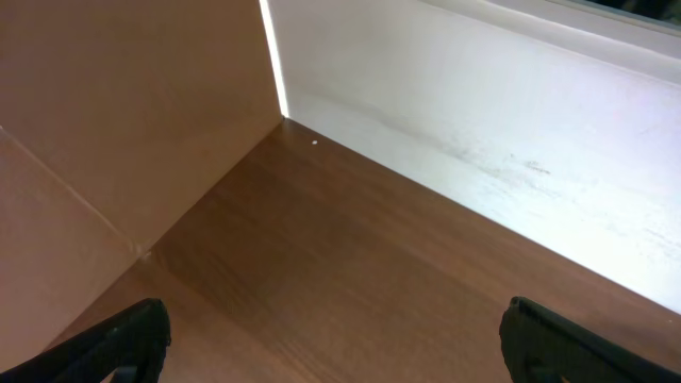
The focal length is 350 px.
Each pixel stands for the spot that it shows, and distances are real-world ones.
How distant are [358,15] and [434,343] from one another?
20.81 inches

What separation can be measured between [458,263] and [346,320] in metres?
0.23

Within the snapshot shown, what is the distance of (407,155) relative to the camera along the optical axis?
0.69 meters

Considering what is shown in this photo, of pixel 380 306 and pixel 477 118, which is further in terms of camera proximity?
pixel 380 306

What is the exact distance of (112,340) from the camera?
0.07m

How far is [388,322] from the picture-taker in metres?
0.57

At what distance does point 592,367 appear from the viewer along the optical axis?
63mm

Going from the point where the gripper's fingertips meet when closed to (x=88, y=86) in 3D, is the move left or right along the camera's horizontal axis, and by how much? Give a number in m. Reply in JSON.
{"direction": "left", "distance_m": 0.327}

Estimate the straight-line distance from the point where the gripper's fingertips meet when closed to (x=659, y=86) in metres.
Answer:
0.47

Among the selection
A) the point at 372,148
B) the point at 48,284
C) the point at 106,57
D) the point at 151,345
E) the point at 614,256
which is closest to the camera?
the point at 151,345

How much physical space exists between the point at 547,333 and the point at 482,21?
0.45m

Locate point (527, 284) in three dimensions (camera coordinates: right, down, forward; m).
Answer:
(0.329, 0.164, 0.610)

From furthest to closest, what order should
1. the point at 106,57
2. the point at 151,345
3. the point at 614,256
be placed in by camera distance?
the point at 614,256 → the point at 106,57 → the point at 151,345

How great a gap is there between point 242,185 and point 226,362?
0.34 m

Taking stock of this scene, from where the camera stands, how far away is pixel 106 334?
72 mm

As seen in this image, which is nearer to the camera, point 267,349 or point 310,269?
point 267,349

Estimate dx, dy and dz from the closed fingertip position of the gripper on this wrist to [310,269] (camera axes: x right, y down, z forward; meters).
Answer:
(-0.056, 0.105, 0.525)

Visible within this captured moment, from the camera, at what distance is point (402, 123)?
0.63 meters

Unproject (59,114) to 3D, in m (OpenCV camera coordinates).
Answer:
(-0.354, -0.098, 0.427)

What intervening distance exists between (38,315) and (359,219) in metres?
0.54

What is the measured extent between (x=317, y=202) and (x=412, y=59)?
0.32m

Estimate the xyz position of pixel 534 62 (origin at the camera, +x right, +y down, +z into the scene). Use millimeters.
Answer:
(240, -163, 428)

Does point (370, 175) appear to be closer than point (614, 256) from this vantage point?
No

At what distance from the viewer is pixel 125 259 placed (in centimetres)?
60.8

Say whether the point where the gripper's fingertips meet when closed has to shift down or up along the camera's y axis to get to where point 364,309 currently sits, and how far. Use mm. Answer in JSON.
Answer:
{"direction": "down", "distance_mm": 163}

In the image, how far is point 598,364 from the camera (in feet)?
0.20

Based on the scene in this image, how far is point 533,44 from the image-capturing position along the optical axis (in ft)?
1.36
